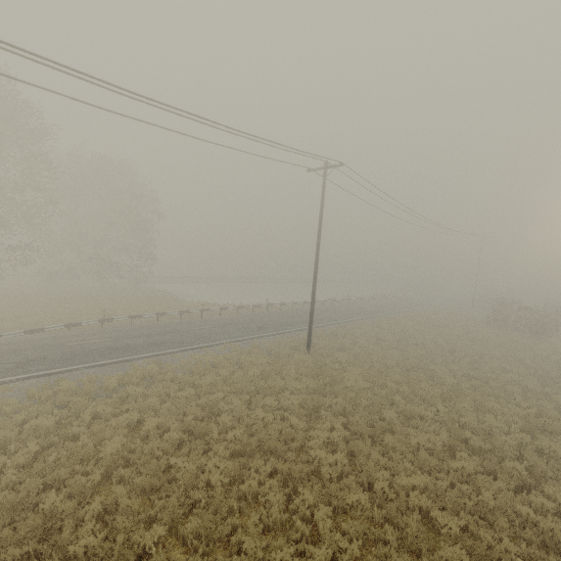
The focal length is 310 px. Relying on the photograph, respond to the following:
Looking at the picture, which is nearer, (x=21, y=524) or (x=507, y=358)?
(x=21, y=524)

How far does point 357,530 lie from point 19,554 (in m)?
6.74

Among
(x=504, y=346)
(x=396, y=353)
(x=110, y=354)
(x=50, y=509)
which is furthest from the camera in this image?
(x=504, y=346)

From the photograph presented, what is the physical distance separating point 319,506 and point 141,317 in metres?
20.7

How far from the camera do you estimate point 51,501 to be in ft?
24.0

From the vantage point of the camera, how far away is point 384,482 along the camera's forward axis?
327 inches

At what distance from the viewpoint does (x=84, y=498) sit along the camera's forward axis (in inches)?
291

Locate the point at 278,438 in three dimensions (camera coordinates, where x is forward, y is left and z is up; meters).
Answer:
(10.34, 0.04, -5.18)

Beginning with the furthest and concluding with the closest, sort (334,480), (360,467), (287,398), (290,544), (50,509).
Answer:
1. (287,398)
2. (360,467)
3. (334,480)
4. (50,509)
5. (290,544)

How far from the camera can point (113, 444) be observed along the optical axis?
9243 mm

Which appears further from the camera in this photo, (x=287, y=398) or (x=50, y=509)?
(x=287, y=398)

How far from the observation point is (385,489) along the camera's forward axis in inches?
322

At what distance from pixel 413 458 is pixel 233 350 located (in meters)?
12.1

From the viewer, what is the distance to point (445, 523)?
23.7ft

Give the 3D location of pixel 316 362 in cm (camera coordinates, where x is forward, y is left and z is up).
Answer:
(1807, -213, -477)

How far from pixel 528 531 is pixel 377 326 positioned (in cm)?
2242

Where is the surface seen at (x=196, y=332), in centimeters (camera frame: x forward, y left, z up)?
(2290, 601, -377)

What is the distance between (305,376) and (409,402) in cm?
517

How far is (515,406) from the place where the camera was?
46.3ft

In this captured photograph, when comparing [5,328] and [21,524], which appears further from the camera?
[5,328]

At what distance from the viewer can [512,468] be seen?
32.6ft

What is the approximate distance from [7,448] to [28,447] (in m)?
1.31
